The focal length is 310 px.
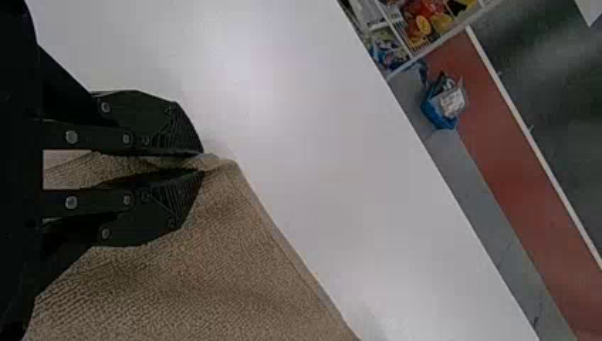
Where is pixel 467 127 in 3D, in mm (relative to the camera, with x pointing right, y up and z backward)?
(1010, 255, -1852)

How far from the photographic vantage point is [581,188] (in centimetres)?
248.3

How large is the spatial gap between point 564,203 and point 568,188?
0.668 feet

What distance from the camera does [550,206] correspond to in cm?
212.3

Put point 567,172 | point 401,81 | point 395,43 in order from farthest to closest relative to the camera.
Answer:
1. point 567,172
2. point 401,81
3. point 395,43

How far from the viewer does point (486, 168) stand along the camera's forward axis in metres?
1.838

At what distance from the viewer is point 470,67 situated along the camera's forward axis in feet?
6.776

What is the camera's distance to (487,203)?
174.7 cm

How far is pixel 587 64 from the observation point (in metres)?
3.057

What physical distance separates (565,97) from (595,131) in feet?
1.815

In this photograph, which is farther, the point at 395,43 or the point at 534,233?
the point at 534,233

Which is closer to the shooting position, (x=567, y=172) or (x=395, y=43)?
(x=395, y=43)

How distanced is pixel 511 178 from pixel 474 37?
1.046m

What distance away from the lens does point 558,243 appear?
2.048 m

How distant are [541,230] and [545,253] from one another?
0.470ft

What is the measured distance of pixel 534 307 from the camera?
1.713 meters

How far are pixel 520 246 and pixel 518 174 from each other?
503 millimetres

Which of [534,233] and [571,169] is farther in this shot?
[571,169]

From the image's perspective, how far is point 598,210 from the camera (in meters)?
2.539

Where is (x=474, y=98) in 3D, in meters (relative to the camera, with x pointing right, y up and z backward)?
(1.129, 0.458, -1.985)

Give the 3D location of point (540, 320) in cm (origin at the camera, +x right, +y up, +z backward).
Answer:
(134.5, -85.1, -171.2)

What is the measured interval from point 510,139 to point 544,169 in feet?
1.402

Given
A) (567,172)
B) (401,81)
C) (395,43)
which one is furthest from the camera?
(567,172)
